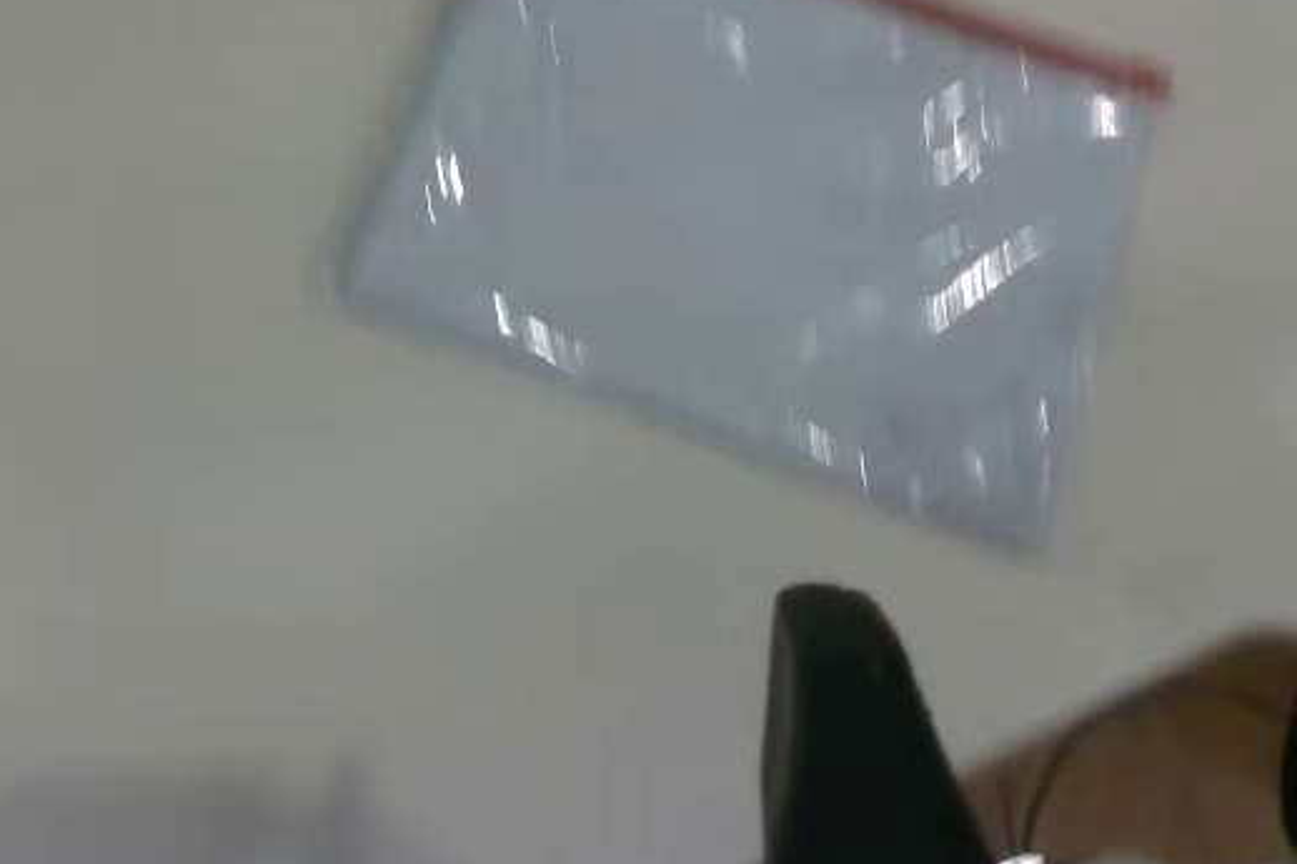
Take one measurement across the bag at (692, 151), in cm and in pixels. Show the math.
Physical span ≈ 31.7 cm
Opposite edges: (423, 53), (1105, 302)
Apparent span = √((1105 - 423)² + (302 - 53)²) = 726 px
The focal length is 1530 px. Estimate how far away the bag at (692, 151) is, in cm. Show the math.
Distance from the camera = focal length · physical span / apparent span = 1530 · 31.7 / 726 = 66.8 cm
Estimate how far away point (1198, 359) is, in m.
0.684
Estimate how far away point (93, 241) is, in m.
0.613
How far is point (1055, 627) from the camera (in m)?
0.639
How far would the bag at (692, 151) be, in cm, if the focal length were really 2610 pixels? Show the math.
Distance from the camera = focal length · physical span / apparent span = 2610 · 31.7 / 726 = 114.0 cm
